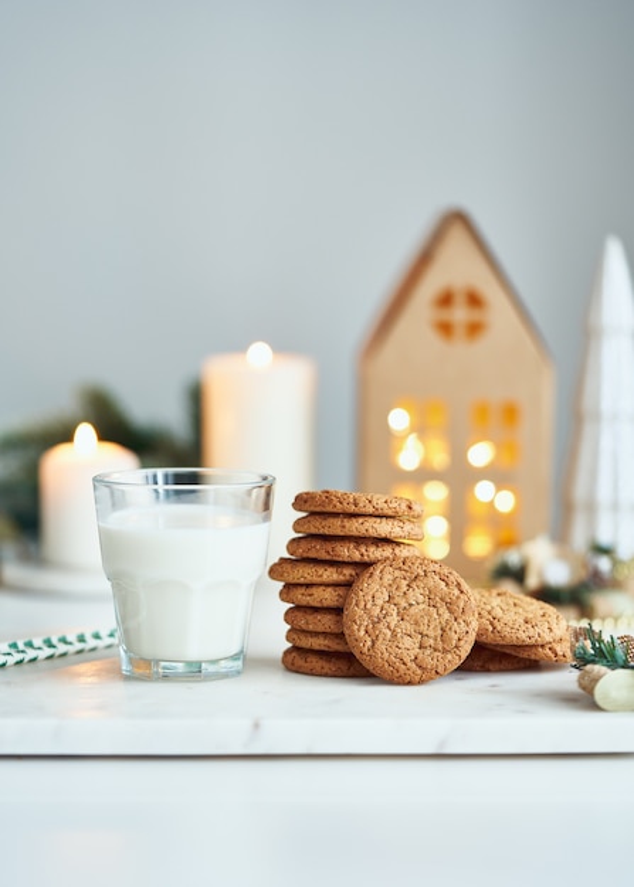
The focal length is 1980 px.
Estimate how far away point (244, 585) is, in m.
0.883
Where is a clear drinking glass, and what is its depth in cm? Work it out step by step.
Position in the image: (183, 566)
Opposite edges: (180, 676), (185, 468)
Span in pixels = √((185 − 180)² + (676 − 468)²) = 208 px
Physical span ≈ 9.2 cm
Distance from the camera = focal length × physical span / span in pixels = 1980 × 9.2 / 208 = 87.6 cm
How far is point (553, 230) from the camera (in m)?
1.485
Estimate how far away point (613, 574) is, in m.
1.224
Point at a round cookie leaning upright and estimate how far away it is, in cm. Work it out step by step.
Position in the image: (410, 619)
Opposite edges: (343, 614), (477, 625)
Span in pixels = √((477 − 343)² + (625 − 614)²) = 134 px
Physical span ≈ 5.8 cm
Distance from the camera = focal length × physical span / span in pixels = 1980 × 5.8 / 134 = 85.7 cm
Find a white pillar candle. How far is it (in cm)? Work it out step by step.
Position in the image: (261, 424)
Opposite edges: (247, 350), (284, 554)
Span in pixels = √((284 − 247)² + (554 − 350)²) = 207 px
Physical span ≈ 13.3 cm
Distance from the camera = focal length × physical span / span in pixels = 1980 × 13.3 / 207 = 127.2 cm
